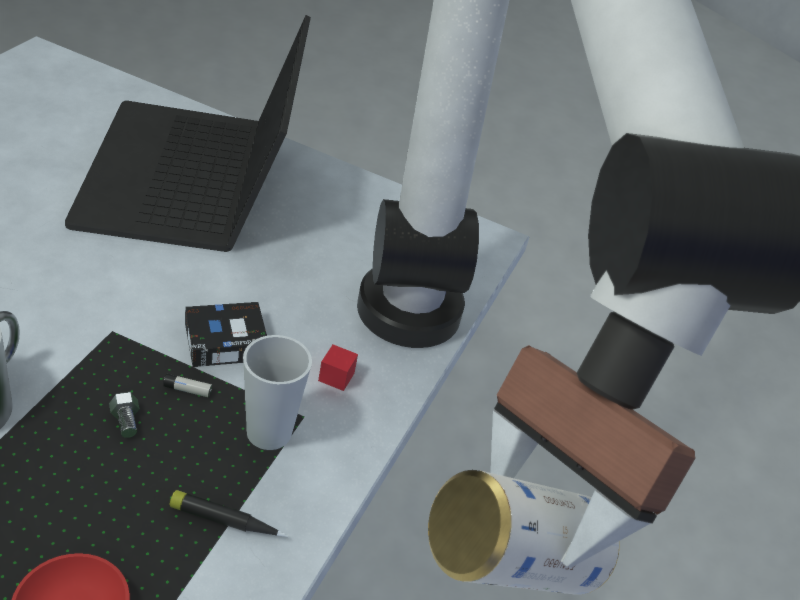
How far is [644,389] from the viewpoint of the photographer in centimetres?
57.3

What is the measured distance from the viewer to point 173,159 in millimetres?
1311

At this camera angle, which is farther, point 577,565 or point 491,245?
point 491,245

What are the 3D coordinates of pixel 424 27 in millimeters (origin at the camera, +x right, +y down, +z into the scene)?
(94, -1049, 3618)

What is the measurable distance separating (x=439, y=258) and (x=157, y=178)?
44.5cm

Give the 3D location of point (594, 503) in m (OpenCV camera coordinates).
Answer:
(0.116, 0.121, 0.561)

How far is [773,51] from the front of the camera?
401.5 centimetres

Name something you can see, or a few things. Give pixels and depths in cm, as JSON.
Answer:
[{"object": "marker", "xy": [220, 514], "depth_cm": 89.1}, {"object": "cup", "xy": [270, 397], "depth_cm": 91.2}]

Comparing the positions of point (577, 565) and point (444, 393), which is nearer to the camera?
point (577, 565)

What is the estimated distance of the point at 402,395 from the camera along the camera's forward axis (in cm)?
106.7

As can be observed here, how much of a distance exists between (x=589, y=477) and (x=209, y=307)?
0.62 meters

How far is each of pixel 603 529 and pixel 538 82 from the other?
10.018 feet

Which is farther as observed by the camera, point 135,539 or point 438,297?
point 438,297

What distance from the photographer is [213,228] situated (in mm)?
1211

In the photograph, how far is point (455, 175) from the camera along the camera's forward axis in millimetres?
1019

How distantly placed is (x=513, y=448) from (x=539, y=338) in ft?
5.88

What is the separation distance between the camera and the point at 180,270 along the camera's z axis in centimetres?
116.1

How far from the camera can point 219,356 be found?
1.04m
